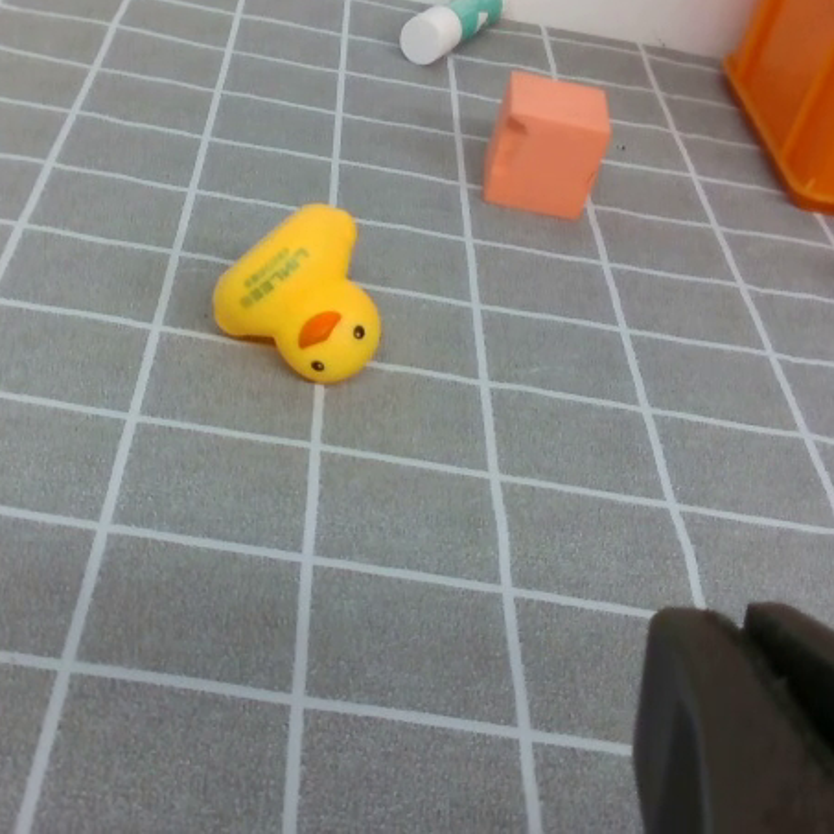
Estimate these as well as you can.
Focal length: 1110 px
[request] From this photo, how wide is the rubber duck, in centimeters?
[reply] 4.0 cm
